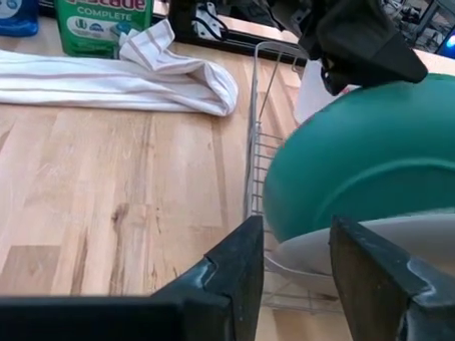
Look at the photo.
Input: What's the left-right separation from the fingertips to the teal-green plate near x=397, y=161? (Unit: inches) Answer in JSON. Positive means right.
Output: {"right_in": 3.4}
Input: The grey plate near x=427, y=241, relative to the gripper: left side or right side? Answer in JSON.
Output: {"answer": "right"}
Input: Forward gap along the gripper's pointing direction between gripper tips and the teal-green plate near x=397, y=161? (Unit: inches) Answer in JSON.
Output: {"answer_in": 5.4}
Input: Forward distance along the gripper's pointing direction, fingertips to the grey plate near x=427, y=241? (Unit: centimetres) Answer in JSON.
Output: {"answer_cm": 6.3}
